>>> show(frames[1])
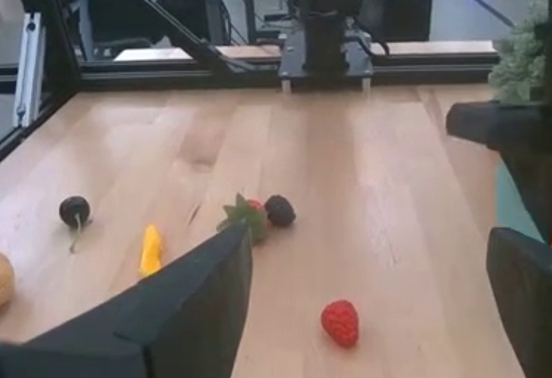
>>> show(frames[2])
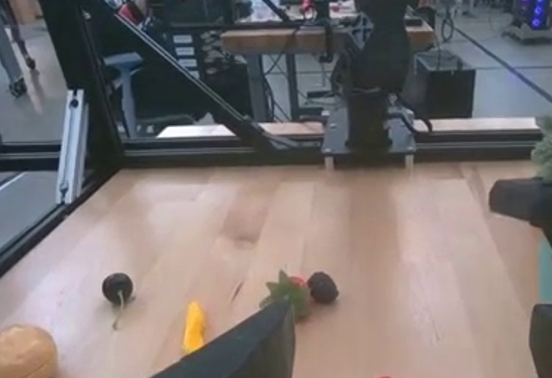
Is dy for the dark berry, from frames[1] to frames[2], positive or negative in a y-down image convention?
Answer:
Positive.
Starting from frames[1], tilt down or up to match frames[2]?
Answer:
Up.
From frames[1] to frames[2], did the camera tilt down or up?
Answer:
Up.
